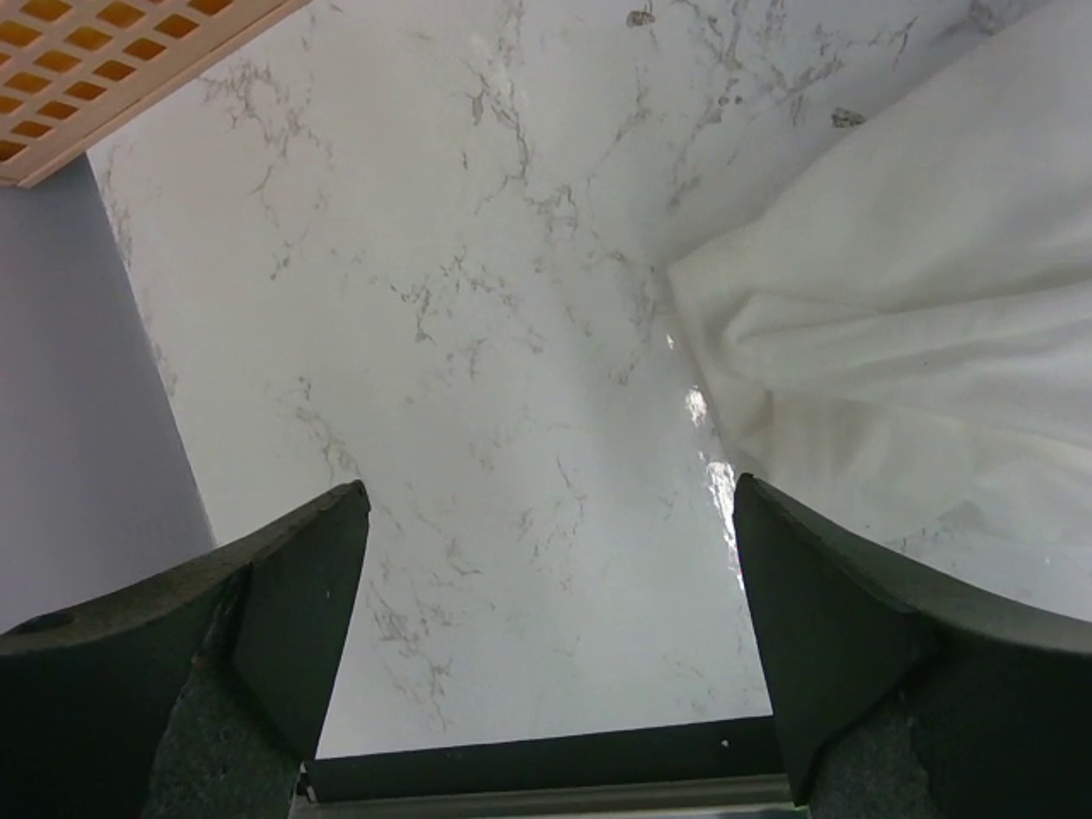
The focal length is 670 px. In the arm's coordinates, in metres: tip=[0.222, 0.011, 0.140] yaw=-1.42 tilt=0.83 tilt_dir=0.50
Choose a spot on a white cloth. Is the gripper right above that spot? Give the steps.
White cloth: pixel (889, 331)
Where the gripper would land: (664, 423)
Offset right in the image ≈ 0.079 m
Offset up in the image ≈ 0.036 m
Image right, in the arm's axes = (cos(yaw), sin(yaw)) = (cos(-1.42), sin(-1.42)) = (0.150, -0.989)
Image up, in the arm's axes = (-sin(yaw), cos(yaw)) = (0.989, 0.150)
Move = offset right * image right + offset up * image up = 0.079 * (0.150, -0.989) + 0.036 * (0.989, 0.150) = (0.047, -0.073) m
Target = tip + move = (0.222, 0.011) + (0.047, -0.073) = (0.269, -0.062) m
Length of the move = sqrt(0.047^2 + (-0.073)^2) = 0.087 m
Lined up (within 0.02 m)? 0.087 >= 0.02, so no
